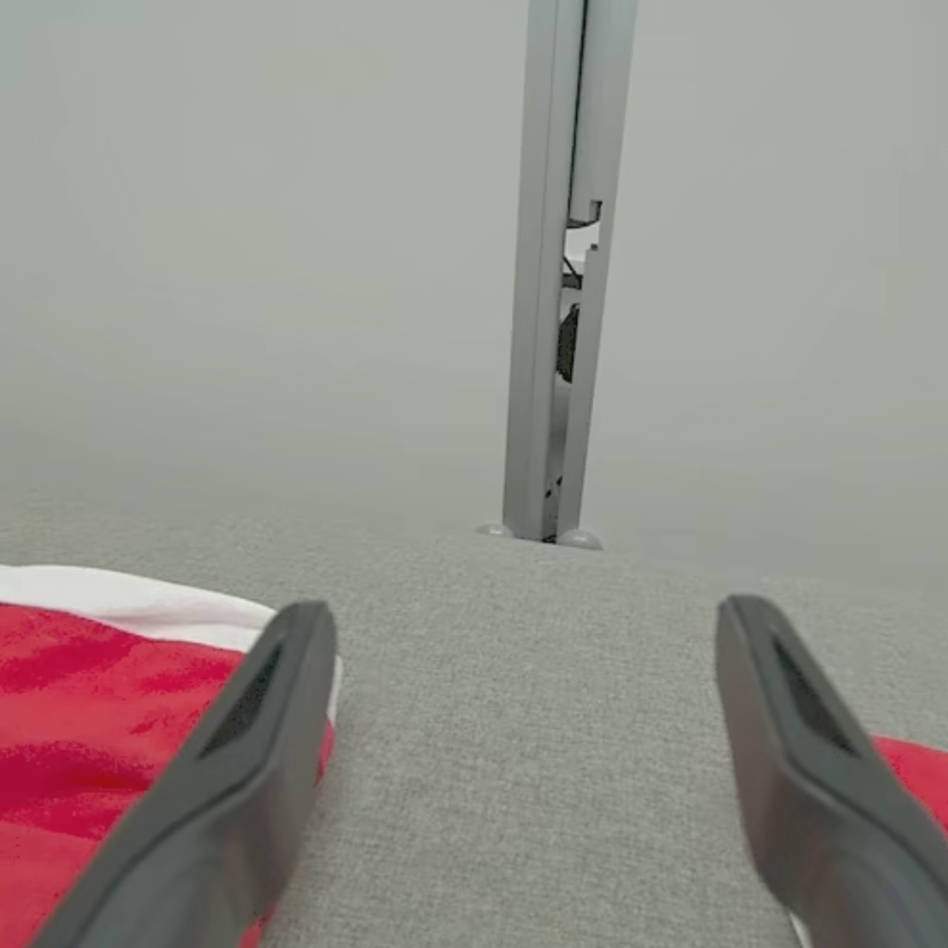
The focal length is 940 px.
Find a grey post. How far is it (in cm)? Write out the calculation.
Position in the image: (551, 158)
Endpoints: (523, 156), (621, 162)
Apparent size = sqrt((621 - 523)^2 + (162 - 156)^2) = 98 px
Physical size: about 5.5 cm
Depth = focal length * physical size / apparent size = 940 * 5.5 / 98 = 52.8 cm
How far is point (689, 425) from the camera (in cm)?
58.6
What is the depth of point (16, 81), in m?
0.568
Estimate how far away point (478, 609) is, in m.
0.380
